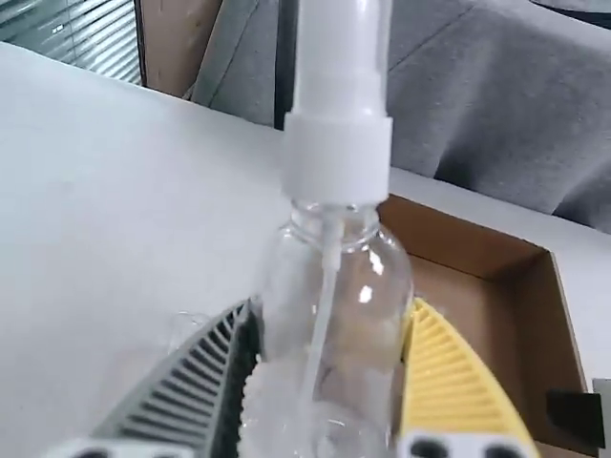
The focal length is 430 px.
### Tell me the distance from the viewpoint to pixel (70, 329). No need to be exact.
26 cm

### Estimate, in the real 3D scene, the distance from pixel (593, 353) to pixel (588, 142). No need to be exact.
20 cm

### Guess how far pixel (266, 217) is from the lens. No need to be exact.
36 cm

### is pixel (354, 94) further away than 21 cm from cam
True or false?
False

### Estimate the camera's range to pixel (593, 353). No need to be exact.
33 cm

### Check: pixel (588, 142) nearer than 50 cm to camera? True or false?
True

